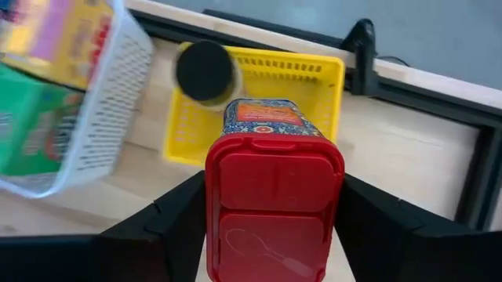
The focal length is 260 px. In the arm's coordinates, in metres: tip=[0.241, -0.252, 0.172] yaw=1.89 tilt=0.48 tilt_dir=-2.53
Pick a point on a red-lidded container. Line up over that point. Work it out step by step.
Red-lidded container: at (274, 164)
Going straight down, the gripper lands at: (274, 183)
Error right in the image: about 0.002 m
Error up in the image: about 0.008 m
Image right, in the arm's axes = (cos(yaw), sin(yaw)) = (cos(1.89), sin(1.89)) = (-0.314, 0.949)
Image up, in the arm's axes = (-sin(yaw), cos(yaw)) = (-0.949, -0.314)
Move = error right * image right + error up * image up = 0.002 * (-0.314, 0.949) + 0.008 * (-0.949, -0.314) = (-0.008, -0.001) m
Target = tip + move = (0.241, -0.252) + (-0.008, -0.001) = (0.233, -0.253) m
Length of the move = sqrt((-0.008)^2 + (-0.001)^2) = 0.008 m
Lined up before moving (within 0.02 m)? 0.008 < 0.02, so yes
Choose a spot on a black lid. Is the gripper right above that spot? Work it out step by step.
Black lid: at (205, 67)
Going straight down, the gripper lands at: (274, 183)
Error right in the image: about -0.050 m
Error up in the image: about 0.075 m
Image right, in the arm's axes = (cos(yaw), sin(yaw)) = (cos(1.89), sin(1.89)) = (-0.314, 0.949)
Image up, in the arm's axes = (-sin(yaw), cos(yaw)) = (-0.949, -0.314)
Move = error right * image right + error up * image up = -0.050 * (-0.314, 0.949) + 0.075 * (-0.949, -0.314) = (-0.055, -0.071) m
Target = tip + move = (0.241, -0.252) + (-0.055, -0.071) = (0.186, -0.323) m
Length of the move = sqrt((-0.055)^2 + (-0.071)^2) = 0.090 m
Lined up (within 0.02 m)? 0.090 >= 0.02, so no
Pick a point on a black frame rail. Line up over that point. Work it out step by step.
Black frame rail: at (427, 101)
Going straight down, the gripper lands at: (274, 183)
Error right in the image: about 0.145 m
Error up in the image: about 0.070 m
Image right, in the arm's axes = (cos(yaw), sin(yaw)) = (cos(1.89), sin(1.89)) = (-0.314, 0.949)
Image up, in the arm's axes = (-sin(yaw), cos(yaw)) = (-0.949, -0.314)
Move = error right * image right + error up * image up = 0.145 * (-0.314, 0.949) + 0.070 * (-0.949, -0.314) = (-0.112, 0.116) m
Target = tip + move = (0.241, -0.252) + (-0.112, 0.116) = (0.129, -0.136) m
Length of the move = sqrt((-0.112)^2 + 0.116^2) = 0.161 m
Lined up before moving (within 0.02 m)? 0.161 >= 0.02, so no
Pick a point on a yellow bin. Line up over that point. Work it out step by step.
Yellow bin: at (299, 77)
Going straight down, the gripper lands at: (274, 183)
Error right in the image: about 0.019 m
Error up in the image: about 0.098 m
Image right, in the arm's axes = (cos(yaw), sin(yaw)) = (cos(1.89), sin(1.89)) = (-0.314, 0.949)
Image up, in the arm's axes = (-sin(yaw), cos(yaw)) = (-0.949, -0.314)
Move = error right * image right + error up * image up = 0.019 * (-0.314, 0.949) + 0.098 * (-0.949, -0.314) = (-0.099, -0.013) m
Target = tip + move = (0.241, -0.252) + (-0.099, -0.013) = (0.142, -0.265) m
Length of the move = sqrt((-0.099)^2 + (-0.013)^2) = 0.100 m
Lined up before moving (within 0.02 m)? 0.100 >= 0.02, so no
